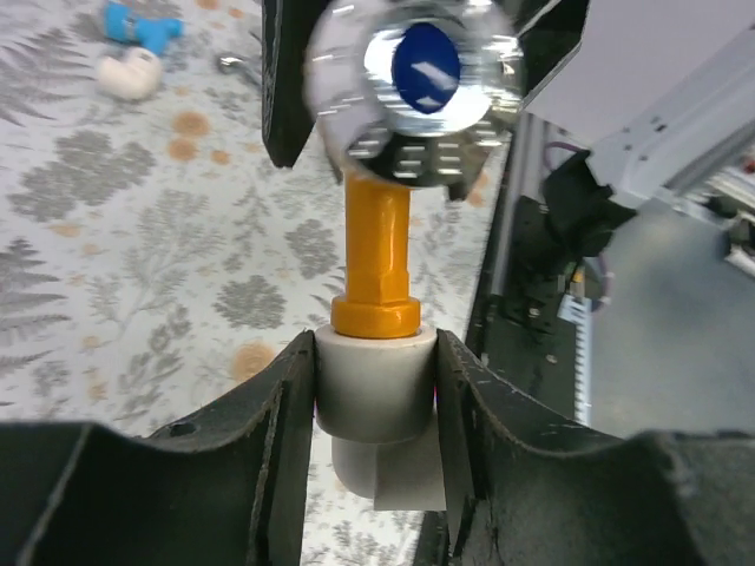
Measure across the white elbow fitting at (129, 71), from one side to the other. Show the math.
True size ≈ 5.5 cm
Opposite edges: (129, 48), (129, 99)
Size in pixels = 99 - 48 = 51 px
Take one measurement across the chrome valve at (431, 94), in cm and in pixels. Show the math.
True size ≈ 5.1 cm
Opposite edges: (306, 94), (522, 94)
Size in pixels = 522 - 306 = 216 px
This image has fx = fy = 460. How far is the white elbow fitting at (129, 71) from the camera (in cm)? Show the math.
Depth = focal length * true size / size in pixels = 460 * 5.5 / 51 = 49.6 cm
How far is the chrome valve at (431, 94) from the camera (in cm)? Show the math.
Depth = focal length * true size / size in pixels = 460 * 5.1 / 216 = 10.9 cm
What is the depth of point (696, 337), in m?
0.60
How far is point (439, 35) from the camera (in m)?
0.10
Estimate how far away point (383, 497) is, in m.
0.13
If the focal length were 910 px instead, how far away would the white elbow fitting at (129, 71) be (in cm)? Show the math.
Depth = focal length * true size / size in pixels = 910 * 5.5 / 51 = 98.1 cm
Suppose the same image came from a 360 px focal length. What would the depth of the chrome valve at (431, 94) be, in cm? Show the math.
Depth = focal length * true size / size in pixels = 360 * 5.1 / 216 = 8.5 cm
